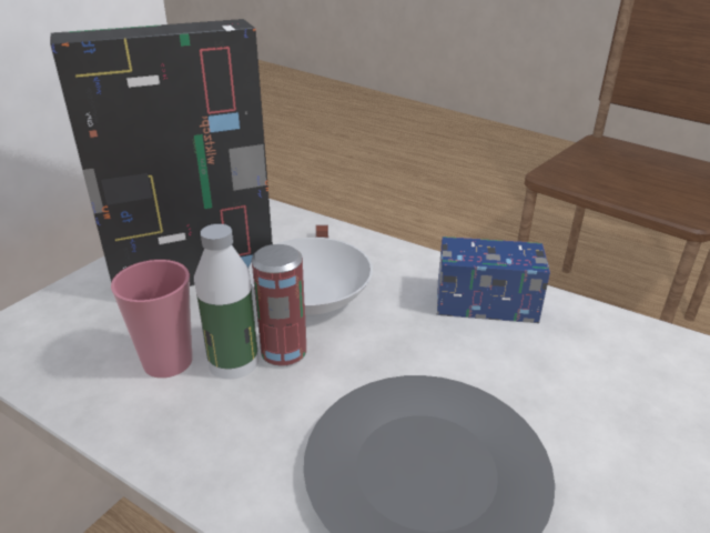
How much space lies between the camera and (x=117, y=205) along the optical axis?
0.723 metres

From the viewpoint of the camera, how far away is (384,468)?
564 mm

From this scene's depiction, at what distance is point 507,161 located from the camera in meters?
2.737

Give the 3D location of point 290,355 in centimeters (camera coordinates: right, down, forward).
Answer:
(-7.2, 9.9, 67.4)

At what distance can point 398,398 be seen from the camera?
0.631m

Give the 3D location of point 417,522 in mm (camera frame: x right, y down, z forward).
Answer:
(53, 218, 517)

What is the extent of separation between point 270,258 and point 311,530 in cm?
26.3

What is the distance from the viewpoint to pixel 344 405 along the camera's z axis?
61.7cm

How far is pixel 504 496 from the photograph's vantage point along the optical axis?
53.5cm

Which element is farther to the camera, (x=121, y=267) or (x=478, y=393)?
(x=121, y=267)

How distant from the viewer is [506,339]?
72.8cm

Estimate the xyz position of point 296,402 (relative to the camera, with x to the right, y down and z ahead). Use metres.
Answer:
(-0.061, 0.143, 0.639)

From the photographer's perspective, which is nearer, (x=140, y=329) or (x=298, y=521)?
(x=298, y=521)

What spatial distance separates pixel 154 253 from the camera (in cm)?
77.3

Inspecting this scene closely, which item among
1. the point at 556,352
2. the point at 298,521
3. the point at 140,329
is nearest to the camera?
the point at 298,521

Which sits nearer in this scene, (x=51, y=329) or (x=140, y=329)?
(x=140, y=329)

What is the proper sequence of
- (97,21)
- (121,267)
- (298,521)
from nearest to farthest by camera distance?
(298,521) < (121,267) < (97,21)

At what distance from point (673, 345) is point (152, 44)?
684 millimetres

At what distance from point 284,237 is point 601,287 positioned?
1.318 m

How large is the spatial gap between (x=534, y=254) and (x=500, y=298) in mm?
68

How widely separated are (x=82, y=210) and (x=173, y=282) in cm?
39.3

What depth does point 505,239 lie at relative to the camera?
7.056 ft

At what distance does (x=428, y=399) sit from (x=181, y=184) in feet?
1.277
